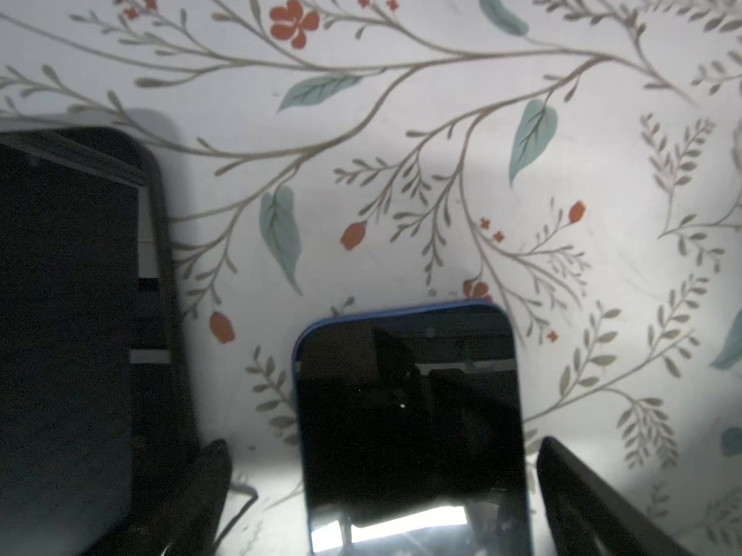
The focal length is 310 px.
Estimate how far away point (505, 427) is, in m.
0.110
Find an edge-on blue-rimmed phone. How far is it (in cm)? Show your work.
Location: (404, 379)
Endpoints: (299, 443), (521, 425)
Span in pixels = √((521 - 299)² + (443 - 425)²) = 223 px
True span ≈ 7.6 cm
Depth = focal length × true span / span in pixels = 310 × 7.6 / 223 = 10.6 cm
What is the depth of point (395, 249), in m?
0.108
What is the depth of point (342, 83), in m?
0.106
